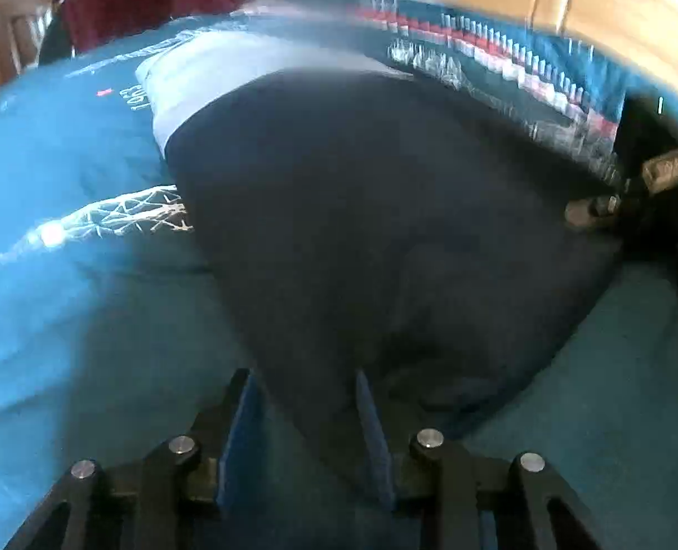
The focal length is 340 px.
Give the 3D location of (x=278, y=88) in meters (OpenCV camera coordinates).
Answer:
(-0.036, -0.120, 0.192)

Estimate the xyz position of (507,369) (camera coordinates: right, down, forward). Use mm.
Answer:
(60, 32, 106)

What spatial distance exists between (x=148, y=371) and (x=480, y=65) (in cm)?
56.8

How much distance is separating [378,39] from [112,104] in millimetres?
403

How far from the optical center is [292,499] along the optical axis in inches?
3.33

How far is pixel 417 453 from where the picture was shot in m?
0.071

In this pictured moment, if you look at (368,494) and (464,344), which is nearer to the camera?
(368,494)

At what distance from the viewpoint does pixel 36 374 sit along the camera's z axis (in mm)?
89

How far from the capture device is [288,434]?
0.098 metres

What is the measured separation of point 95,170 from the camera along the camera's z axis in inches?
7.30

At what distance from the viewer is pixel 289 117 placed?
173mm

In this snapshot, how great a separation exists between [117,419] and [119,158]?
19.0cm

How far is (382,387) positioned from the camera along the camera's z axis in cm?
9.7

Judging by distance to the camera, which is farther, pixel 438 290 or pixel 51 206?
pixel 51 206

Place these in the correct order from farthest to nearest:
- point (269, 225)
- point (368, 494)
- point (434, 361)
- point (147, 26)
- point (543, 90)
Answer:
1. point (147, 26)
2. point (543, 90)
3. point (269, 225)
4. point (434, 361)
5. point (368, 494)

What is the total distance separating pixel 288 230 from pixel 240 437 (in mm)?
80

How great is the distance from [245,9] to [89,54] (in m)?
0.594

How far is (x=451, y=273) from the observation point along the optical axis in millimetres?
125

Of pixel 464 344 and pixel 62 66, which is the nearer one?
pixel 464 344

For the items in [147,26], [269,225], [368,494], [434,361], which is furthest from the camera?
[147,26]

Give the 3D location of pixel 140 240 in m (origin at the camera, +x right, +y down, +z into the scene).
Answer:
(-0.094, -0.018, 0.143)

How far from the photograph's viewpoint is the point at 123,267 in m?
0.131

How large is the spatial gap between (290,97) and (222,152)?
59 millimetres
